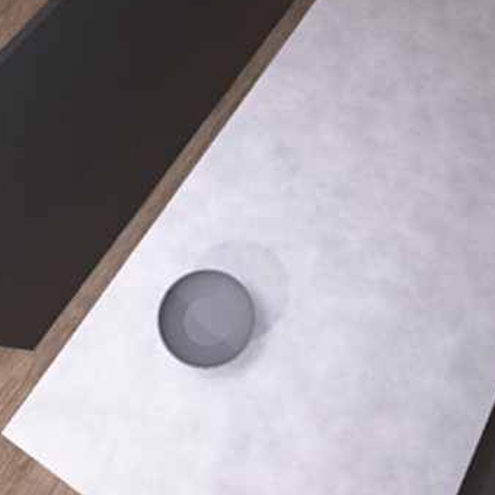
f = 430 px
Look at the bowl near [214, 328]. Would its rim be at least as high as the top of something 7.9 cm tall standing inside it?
no
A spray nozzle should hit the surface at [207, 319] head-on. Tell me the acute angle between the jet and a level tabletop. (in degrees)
90
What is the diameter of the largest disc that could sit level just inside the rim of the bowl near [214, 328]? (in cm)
15.2
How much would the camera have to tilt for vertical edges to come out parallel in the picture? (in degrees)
73
